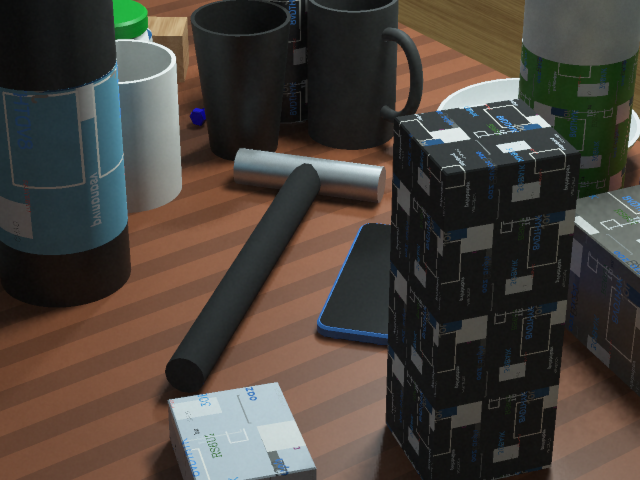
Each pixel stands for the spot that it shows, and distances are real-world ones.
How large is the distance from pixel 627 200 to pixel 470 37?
272.0 centimetres

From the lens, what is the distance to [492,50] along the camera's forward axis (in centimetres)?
359.5

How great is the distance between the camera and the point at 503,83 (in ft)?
4.08

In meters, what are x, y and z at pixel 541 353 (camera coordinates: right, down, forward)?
(0.118, 0.061, 0.830)

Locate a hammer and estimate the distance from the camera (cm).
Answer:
(264, 247), 103.9 cm

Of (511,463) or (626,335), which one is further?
(626,335)

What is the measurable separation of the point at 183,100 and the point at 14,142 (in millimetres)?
348

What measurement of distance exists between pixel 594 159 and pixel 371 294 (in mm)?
172

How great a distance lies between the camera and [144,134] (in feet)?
3.62

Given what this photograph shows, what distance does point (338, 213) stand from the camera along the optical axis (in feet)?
3.70

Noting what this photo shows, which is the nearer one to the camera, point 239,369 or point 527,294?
point 527,294

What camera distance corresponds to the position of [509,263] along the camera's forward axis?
79.3cm

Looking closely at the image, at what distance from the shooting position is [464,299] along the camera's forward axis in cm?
79.4

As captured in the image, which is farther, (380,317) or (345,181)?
(345,181)

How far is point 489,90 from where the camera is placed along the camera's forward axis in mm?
1241

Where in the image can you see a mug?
[357, 72]

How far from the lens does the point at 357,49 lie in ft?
3.86

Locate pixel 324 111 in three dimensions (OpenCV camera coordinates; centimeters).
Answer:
(0.4, -10.0, 121.0)

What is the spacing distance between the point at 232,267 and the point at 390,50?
0.26 meters
